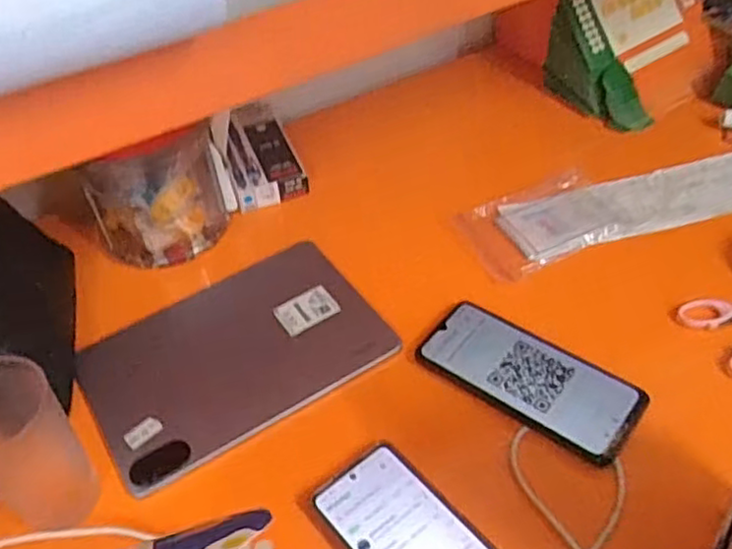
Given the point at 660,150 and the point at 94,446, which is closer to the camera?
the point at 94,446

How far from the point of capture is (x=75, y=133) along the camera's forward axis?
347mm

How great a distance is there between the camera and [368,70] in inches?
37.42

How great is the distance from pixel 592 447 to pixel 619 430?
25mm

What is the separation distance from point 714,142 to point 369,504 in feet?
1.796

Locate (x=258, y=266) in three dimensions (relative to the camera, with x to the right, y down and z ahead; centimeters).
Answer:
(-10.5, -0.8, 65.9)

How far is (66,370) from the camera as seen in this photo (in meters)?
0.580

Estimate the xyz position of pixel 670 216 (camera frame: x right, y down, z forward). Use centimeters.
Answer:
(29.3, -5.5, 69.1)

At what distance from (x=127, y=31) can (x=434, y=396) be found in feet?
1.206

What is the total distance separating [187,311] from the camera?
62.9 centimetres

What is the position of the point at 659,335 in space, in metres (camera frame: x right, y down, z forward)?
(0.252, 0.053, 0.614)

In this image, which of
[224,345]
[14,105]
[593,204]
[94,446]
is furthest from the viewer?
[593,204]

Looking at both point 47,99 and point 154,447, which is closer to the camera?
point 47,99

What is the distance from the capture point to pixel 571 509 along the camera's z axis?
492 mm

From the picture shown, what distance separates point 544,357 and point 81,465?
373 millimetres

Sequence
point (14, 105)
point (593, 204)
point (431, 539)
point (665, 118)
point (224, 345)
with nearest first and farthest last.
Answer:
point (14, 105) < point (431, 539) < point (224, 345) < point (593, 204) < point (665, 118)

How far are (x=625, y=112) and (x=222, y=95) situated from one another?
55.9 cm

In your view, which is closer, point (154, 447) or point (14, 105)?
point (14, 105)

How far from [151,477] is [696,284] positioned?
0.492 metres

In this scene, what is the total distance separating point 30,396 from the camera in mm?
466

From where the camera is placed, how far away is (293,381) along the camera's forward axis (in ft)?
1.893

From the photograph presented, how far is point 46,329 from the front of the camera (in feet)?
1.916

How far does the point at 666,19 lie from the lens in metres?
0.813
